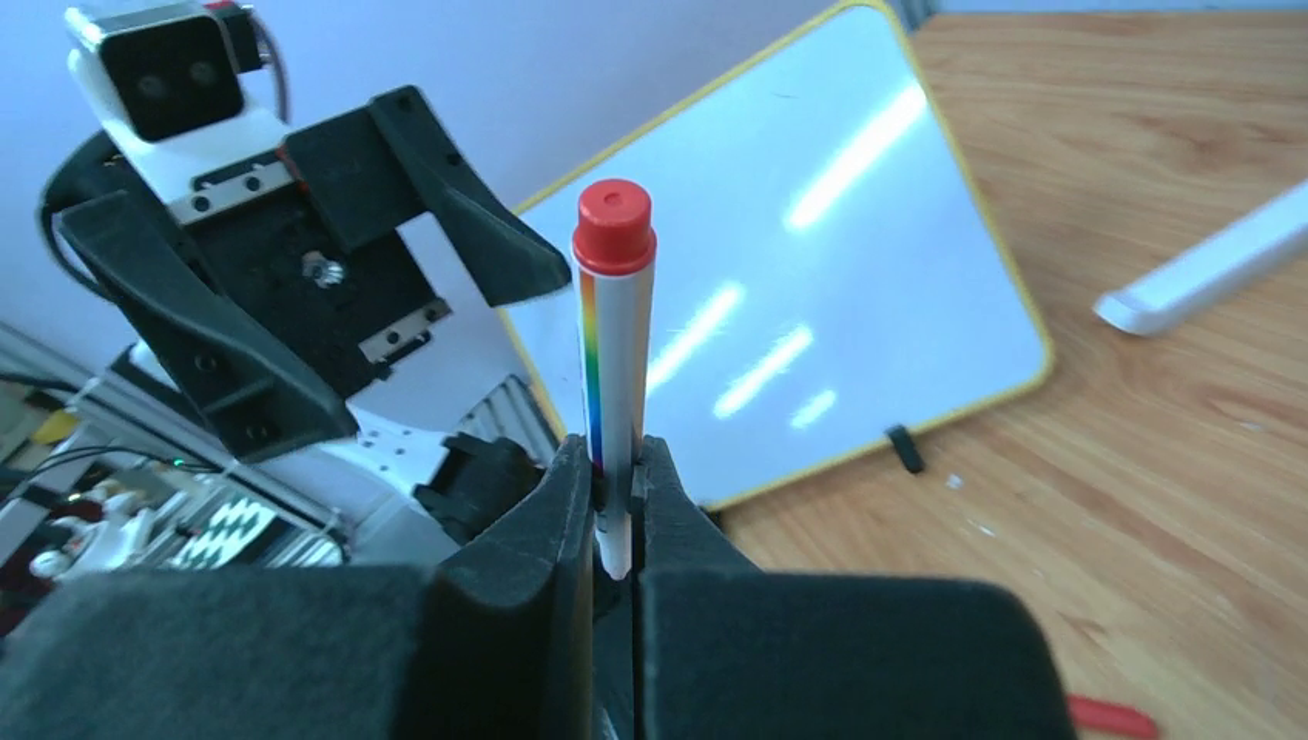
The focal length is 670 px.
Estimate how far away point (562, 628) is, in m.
0.060
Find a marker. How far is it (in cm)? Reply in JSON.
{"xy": [614, 242], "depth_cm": 7.9}
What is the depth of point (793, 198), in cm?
45.0
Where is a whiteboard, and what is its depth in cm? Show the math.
Pixel: (847, 322)
Edge pixels: (697, 96), (886, 429)
Size in the image = √((886 - 697)² + (429 - 96)²) = 383 px
Physical size ≈ 26.6 cm
Depth = focal length · physical size / size in the image = 670 · 26.6 / 383 = 46.5 cm
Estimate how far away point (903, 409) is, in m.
0.457
